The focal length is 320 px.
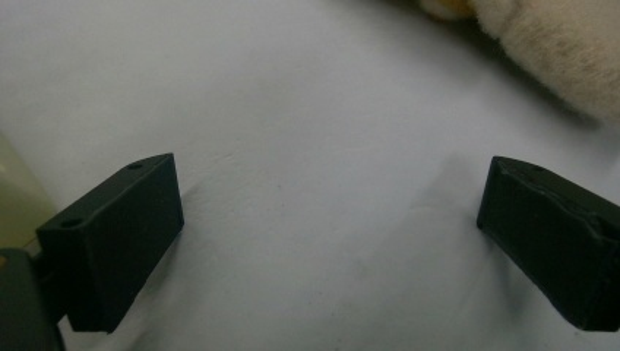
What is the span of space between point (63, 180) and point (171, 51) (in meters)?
0.062

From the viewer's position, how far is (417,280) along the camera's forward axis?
0.301 feet

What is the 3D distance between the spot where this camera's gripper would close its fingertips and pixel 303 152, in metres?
0.016

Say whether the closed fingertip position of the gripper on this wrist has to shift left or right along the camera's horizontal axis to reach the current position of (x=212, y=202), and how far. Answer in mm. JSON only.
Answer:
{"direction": "left", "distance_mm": 41}

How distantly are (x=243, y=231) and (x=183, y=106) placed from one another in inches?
2.09

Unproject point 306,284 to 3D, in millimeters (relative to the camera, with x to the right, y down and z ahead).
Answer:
(-1, 31, 91)

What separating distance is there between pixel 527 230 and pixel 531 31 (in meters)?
0.076

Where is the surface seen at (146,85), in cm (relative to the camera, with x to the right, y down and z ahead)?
(-6.2, -3.4, 11.9)

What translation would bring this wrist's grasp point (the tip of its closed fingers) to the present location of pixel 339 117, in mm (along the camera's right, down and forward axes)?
(1, -23, 3)

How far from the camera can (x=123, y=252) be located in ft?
0.215

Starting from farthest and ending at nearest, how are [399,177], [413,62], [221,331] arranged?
[413,62] > [399,177] > [221,331]

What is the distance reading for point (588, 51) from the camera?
0.100m

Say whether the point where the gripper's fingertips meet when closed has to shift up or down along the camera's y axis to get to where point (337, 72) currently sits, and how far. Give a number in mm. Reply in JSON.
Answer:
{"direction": "up", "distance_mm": 42}

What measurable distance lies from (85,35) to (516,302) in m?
0.182

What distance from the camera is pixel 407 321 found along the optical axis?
0.286 ft

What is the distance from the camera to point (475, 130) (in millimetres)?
114

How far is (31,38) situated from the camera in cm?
12.7

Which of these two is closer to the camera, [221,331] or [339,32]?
[221,331]

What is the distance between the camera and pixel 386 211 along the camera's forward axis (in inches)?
3.96

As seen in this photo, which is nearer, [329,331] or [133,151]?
[329,331]

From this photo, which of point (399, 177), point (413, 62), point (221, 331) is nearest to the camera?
point (221, 331)

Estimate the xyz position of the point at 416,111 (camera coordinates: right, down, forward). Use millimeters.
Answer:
(39, -24, 117)

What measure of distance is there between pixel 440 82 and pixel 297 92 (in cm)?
5.6

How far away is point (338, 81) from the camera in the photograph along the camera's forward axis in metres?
0.122

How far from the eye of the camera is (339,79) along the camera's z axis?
12.2 centimetres

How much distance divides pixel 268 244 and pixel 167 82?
0.074 m

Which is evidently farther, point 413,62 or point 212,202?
point 413,62
